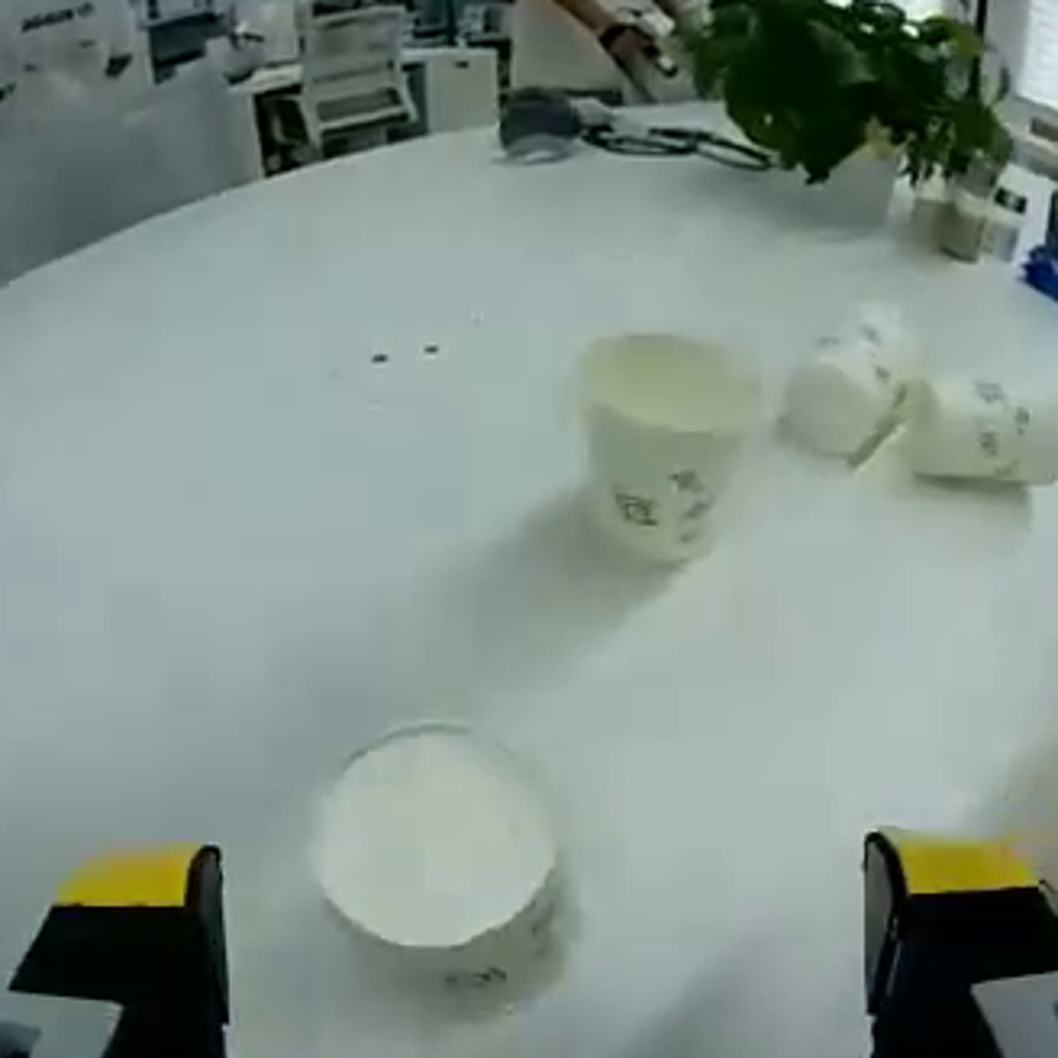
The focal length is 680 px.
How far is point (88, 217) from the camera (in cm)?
66.8
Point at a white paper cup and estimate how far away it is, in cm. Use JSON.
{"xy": [669, 401], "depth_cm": 25.5}
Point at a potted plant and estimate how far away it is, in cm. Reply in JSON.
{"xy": [862, 95], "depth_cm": 54.1}
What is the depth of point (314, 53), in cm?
213.8
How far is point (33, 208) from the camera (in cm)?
60.8
